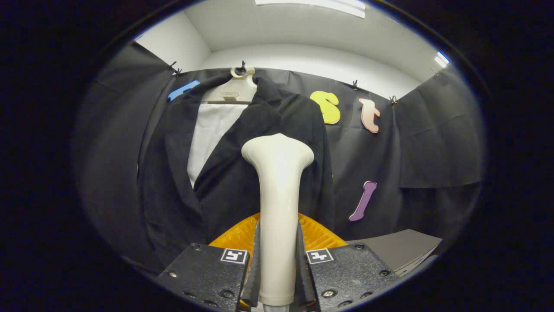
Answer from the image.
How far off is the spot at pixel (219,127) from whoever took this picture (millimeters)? 226 mm
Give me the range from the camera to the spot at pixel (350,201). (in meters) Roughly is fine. 0.66 m
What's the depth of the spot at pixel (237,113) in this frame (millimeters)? 232 mm
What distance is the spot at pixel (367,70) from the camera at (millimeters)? 929 mm
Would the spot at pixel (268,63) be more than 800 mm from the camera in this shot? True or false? true
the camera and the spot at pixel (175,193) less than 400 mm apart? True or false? true
